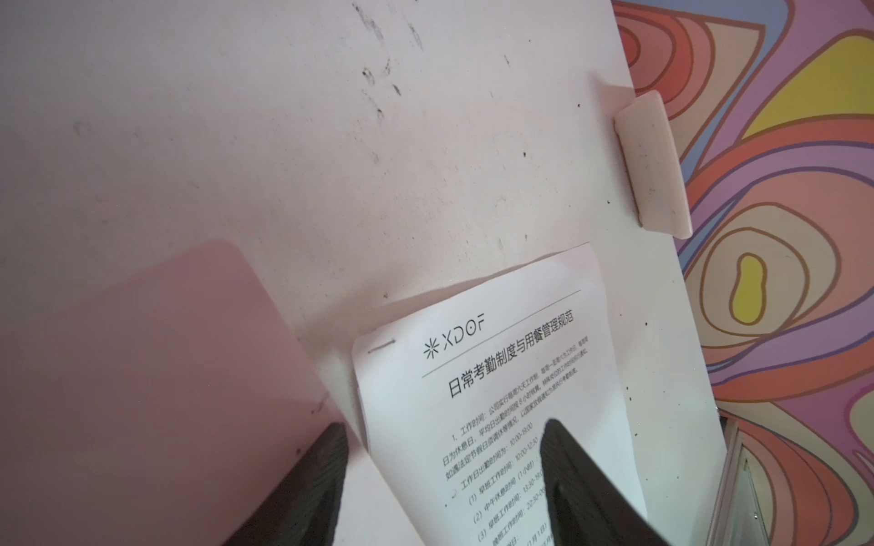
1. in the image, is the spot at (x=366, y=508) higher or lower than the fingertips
lower
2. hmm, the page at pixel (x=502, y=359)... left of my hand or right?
right
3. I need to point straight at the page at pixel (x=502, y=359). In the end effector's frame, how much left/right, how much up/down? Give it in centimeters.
right 3.9 and down 3.9
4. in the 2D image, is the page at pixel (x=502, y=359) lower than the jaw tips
no
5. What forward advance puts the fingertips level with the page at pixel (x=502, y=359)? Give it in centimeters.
7.8
